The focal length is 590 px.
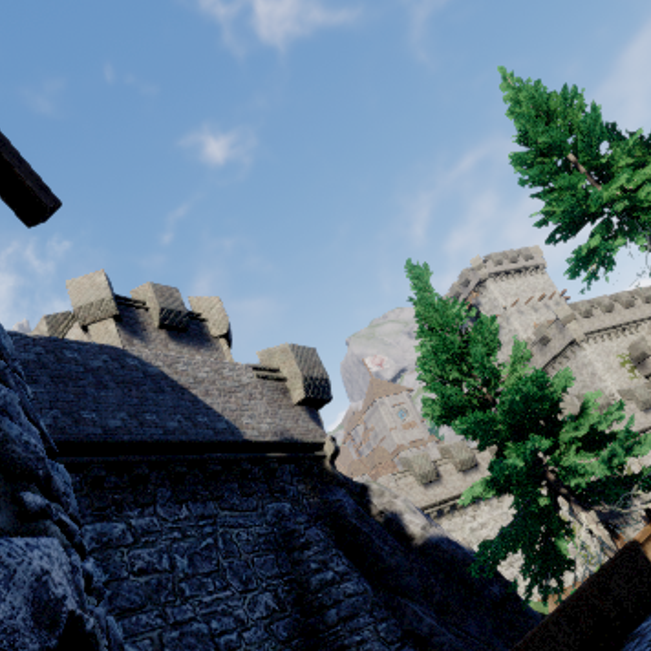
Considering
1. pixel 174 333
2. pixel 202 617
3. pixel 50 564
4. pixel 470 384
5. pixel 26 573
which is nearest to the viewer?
pixel 26 573

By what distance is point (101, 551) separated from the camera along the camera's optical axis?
10201 millimetres

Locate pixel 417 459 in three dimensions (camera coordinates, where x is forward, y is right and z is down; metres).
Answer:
(35.55, 5.66, 8.47)

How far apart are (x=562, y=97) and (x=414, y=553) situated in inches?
737

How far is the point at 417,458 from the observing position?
117ft

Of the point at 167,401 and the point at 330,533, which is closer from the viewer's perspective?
the point at 167,401

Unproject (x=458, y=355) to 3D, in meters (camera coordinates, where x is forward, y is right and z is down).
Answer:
(16.08, 3.54, 0.94)

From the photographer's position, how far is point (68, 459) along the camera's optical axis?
10526mm

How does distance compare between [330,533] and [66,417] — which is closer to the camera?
[66,417]

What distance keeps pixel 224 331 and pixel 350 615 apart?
13.6 m

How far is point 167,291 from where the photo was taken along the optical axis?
22.4 metres

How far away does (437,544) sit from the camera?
16.2m

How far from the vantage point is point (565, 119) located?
25.3 metres

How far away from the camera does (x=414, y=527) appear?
16690 mm

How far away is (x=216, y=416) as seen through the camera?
14175 millimetres

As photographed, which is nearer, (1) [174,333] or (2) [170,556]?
(2) [170,556]

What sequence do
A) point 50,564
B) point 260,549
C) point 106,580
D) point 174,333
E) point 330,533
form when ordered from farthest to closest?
point 174,333, point 330,533, point 260,549, point 106,580, point 50,564

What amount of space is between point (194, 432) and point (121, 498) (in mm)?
2485

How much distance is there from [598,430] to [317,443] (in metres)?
7.19

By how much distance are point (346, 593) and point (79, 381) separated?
300 inches

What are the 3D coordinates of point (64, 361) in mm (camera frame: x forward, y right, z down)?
(11927, -5435, 798)

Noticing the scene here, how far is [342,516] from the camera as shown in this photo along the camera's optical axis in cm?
1541

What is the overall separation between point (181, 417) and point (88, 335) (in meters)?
8.29
